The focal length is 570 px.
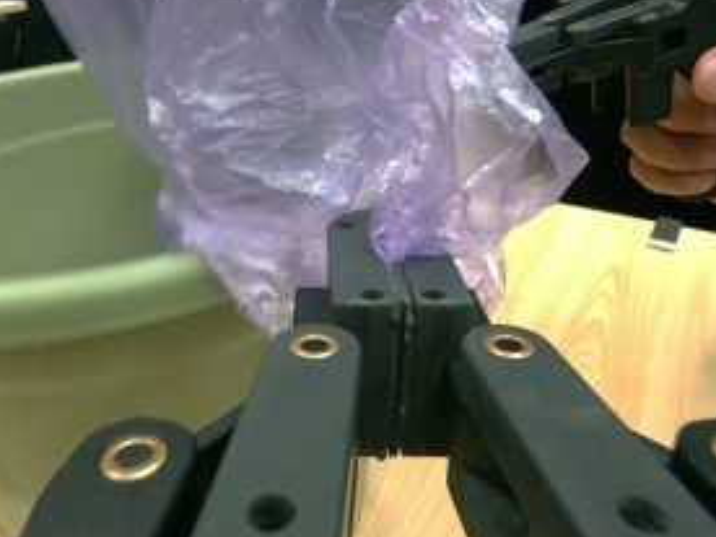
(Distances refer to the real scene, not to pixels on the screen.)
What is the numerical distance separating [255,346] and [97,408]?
0.126 ft

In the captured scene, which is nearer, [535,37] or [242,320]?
[242,320]

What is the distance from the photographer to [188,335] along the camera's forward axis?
0.121m

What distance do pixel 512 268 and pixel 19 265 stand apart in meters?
0.353

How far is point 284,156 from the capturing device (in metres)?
0.114

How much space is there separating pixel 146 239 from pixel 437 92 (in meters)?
0.240

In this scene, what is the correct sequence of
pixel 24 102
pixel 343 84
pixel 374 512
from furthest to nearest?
pixel 374 512
pixel 24 102
pixel 343 84

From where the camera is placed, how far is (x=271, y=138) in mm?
114

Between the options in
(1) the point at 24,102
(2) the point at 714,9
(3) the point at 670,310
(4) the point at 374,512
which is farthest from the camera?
(3) the point at 670,310

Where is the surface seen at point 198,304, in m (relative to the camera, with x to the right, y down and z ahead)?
(-0.029, 0.007, 0.103)

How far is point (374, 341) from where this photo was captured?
83 millimetres

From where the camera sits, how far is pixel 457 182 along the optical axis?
103 mm

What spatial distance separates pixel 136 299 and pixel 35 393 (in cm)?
3.8

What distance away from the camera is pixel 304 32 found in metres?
0.112

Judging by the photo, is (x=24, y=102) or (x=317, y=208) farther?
(x=24, y=102)

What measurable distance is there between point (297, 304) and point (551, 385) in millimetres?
42

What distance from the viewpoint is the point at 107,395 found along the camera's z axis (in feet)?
0.416

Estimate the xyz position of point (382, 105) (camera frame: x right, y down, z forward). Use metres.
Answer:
(0.005, -0.031, 0.106)

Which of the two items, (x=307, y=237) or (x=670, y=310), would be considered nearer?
(x=307, y=237)

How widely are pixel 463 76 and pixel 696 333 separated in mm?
374

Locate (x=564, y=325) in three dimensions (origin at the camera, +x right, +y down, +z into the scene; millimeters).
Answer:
(145, 40, 405)

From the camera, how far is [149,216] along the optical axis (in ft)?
0.980

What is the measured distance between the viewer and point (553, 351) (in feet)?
0.238
